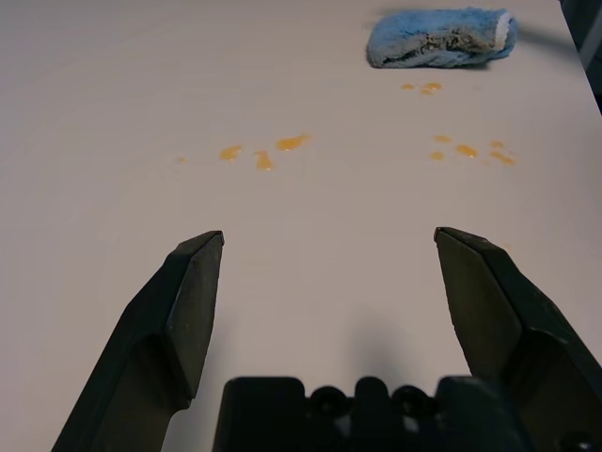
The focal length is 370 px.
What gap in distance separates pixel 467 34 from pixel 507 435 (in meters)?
0.405

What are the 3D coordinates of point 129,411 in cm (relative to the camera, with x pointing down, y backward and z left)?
(3.4, -6.8, 3.2)

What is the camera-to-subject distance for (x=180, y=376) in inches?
3.25

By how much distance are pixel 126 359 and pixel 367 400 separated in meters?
0.044

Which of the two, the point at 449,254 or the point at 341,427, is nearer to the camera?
the point at 341,427

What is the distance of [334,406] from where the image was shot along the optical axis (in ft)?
0.211

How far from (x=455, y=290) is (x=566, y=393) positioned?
0.042m

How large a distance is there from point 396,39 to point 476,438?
0.401m

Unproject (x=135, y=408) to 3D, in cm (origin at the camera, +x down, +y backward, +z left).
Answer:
(3.4, -7.0, 3.1)

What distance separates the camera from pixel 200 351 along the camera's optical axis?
95mm

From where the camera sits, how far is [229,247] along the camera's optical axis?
8.71 inches

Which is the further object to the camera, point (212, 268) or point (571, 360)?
point (212, 268)

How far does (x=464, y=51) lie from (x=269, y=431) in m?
0.422

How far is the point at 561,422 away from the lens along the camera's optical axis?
0.244 ft

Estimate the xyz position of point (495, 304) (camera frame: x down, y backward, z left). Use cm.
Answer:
(1.9, -9.2, -4.8)

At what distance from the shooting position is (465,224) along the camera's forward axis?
0.787ft

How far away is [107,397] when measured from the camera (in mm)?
62

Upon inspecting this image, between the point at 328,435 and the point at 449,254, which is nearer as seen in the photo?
the point at 328,435

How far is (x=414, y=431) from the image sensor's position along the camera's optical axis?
5.9 cm

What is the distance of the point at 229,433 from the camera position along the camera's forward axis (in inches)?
2.37
